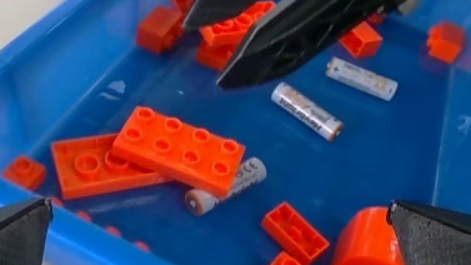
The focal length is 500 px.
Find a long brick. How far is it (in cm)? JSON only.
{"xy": [180, 149], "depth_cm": 23.4}
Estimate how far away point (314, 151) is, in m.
0.281
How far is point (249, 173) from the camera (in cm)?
24.7
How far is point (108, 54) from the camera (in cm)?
28.3
